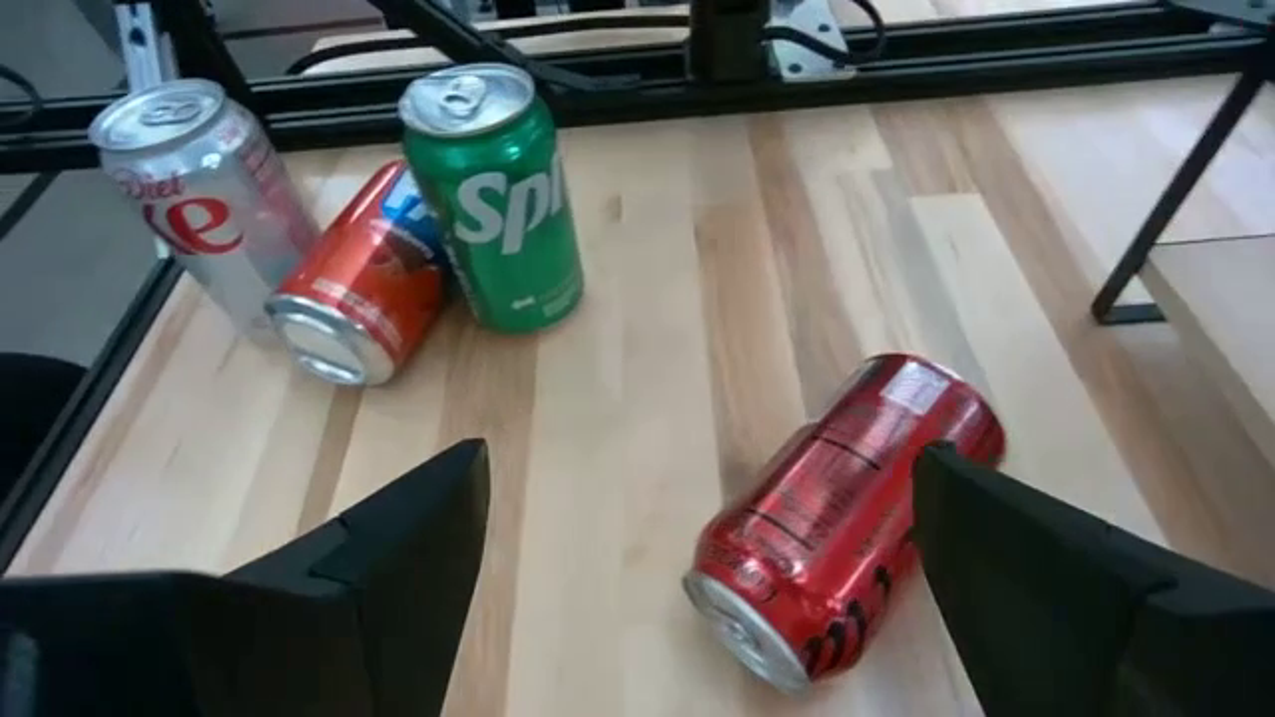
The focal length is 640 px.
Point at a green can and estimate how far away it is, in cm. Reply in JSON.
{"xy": [491, 194], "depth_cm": 26.7}
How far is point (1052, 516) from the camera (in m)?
0.077
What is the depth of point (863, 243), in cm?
36.6
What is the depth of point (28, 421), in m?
0.345
